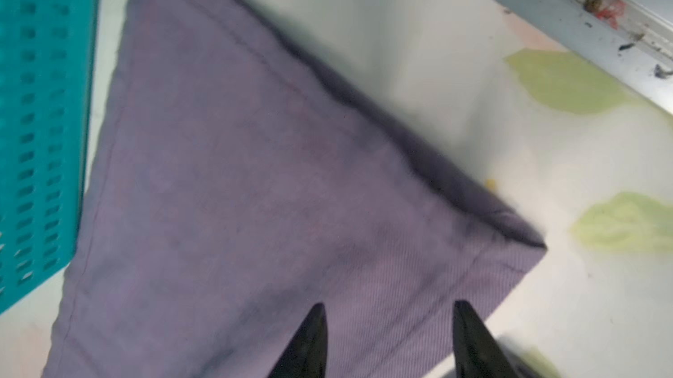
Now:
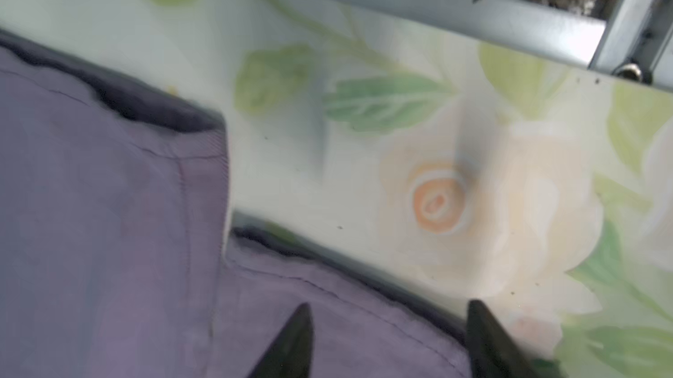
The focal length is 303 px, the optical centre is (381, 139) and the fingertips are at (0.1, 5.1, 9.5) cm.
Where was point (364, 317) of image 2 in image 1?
out of view
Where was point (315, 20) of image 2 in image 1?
out of view
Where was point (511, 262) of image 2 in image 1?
out of view
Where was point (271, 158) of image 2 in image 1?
[583, 297]
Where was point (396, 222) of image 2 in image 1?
out of view
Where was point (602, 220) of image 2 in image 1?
out of view
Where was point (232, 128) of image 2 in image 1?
[551, 251]
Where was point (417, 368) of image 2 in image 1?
out of view
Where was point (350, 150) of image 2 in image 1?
out of view
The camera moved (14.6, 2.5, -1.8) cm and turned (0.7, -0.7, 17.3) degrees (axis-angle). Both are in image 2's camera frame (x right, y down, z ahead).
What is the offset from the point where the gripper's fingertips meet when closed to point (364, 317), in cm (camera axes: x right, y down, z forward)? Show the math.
Match in image 1: out of view, so can't triangulate
Depth by eye ≈ 14.8 cm
Right of the camera ≈ -0.9 cm
Down from the camera ≈ 8.1 cm
From the fingertips = (right, down, depth) - fingertips = (-0.9, 8.1, 14.8) - (0.1, 5.1, 9.5) = (-1.0, 3.0, 5.3) cm
Would closing now pinch that exact spot? no
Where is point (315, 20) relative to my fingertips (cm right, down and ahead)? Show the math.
Match in image 1: out of view, so can't triangulate
Depth by eye ≈ 11.5 cm
Right of the camera ≈ -2.5 cm
Down from the camera ≈ -4.2 cm
From the fingertips = (right, down, depth) - fingertips = (-2.5, -4.2, 11.5) - (0.1, 5.1, 9.5) = (-2.6, -9.3, 2.0) cm
Would closing now pinch that exact spot? no
